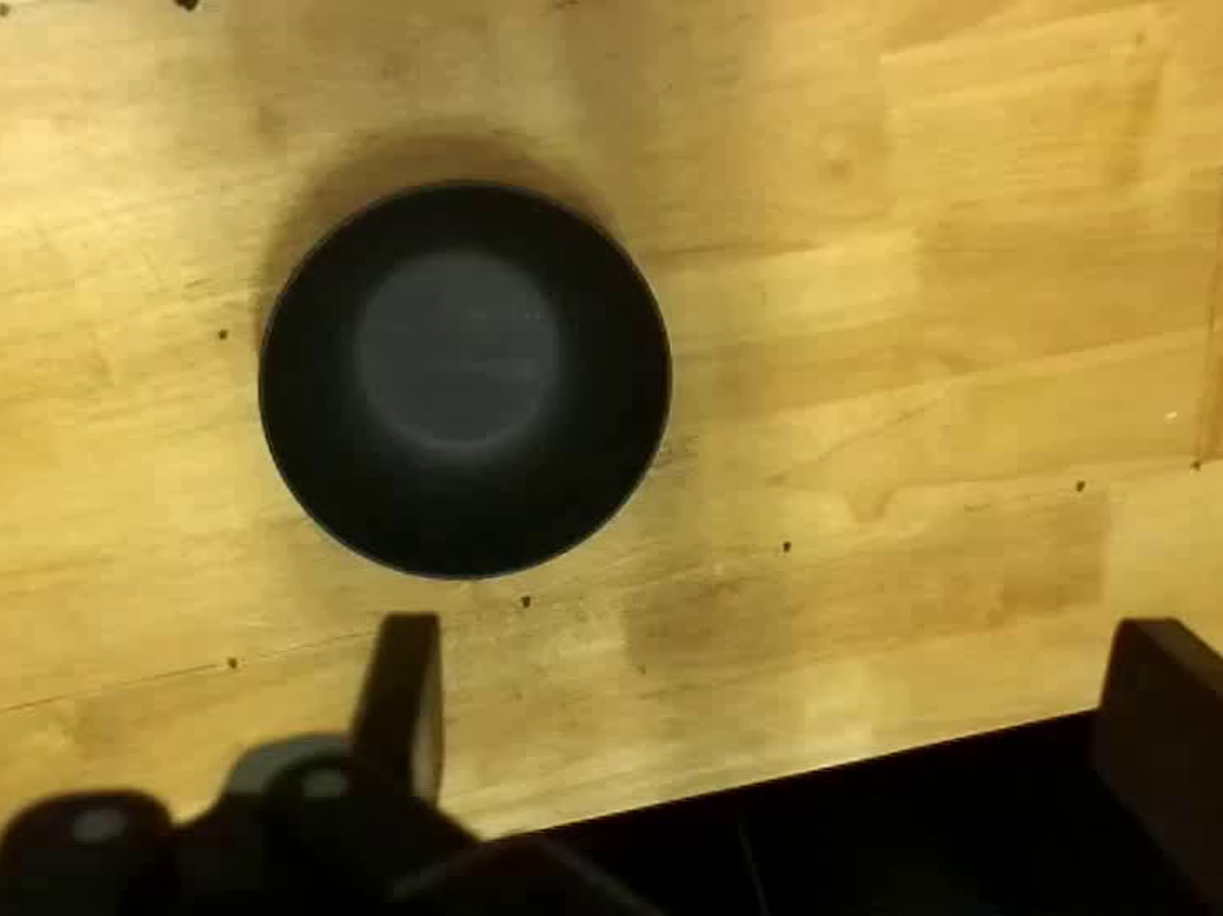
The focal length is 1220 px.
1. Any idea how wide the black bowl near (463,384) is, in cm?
17.0 centimeters
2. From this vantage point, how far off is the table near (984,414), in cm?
58.8 centimeters
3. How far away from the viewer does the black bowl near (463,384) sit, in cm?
53.8 centimeters
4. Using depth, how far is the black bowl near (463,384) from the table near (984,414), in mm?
252 millimeters
